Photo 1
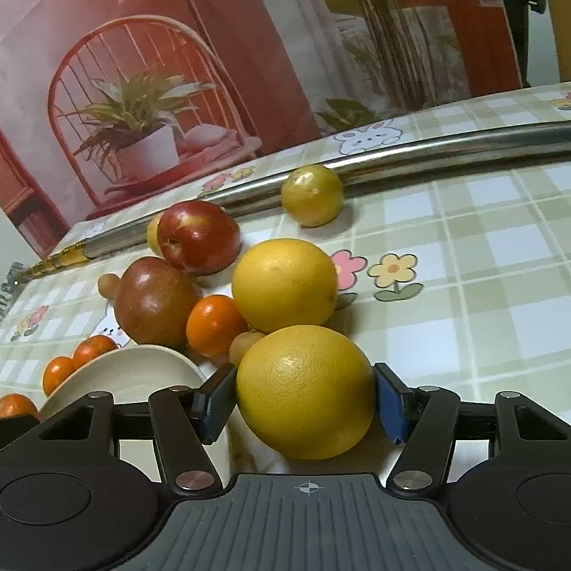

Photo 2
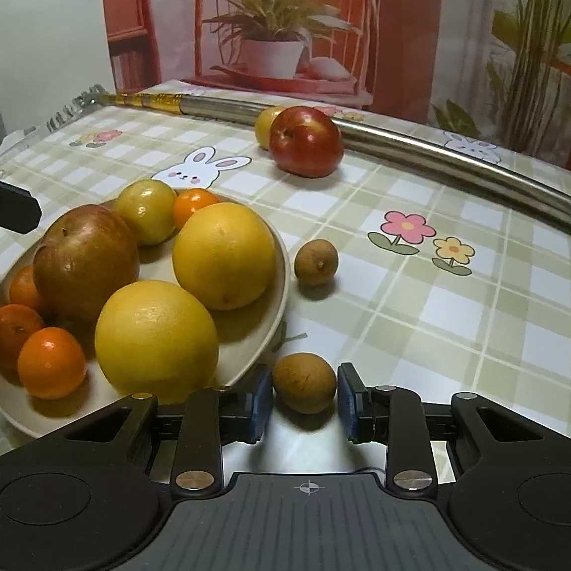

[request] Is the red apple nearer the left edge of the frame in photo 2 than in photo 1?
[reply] No
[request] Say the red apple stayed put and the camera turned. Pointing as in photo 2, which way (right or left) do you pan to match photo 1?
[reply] Right
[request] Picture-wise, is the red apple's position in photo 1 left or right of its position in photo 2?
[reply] Left
